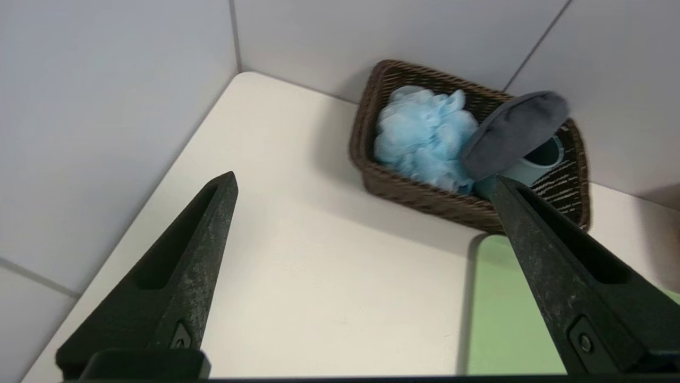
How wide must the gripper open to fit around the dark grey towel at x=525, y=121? Maybe 5.9 cm.
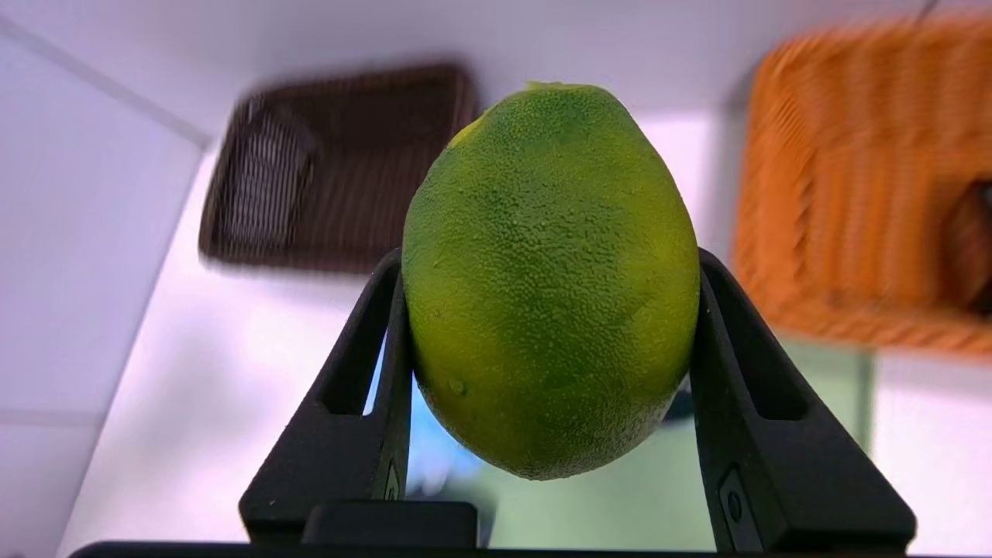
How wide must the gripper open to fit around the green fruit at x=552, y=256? Maybe 5.5 cm.
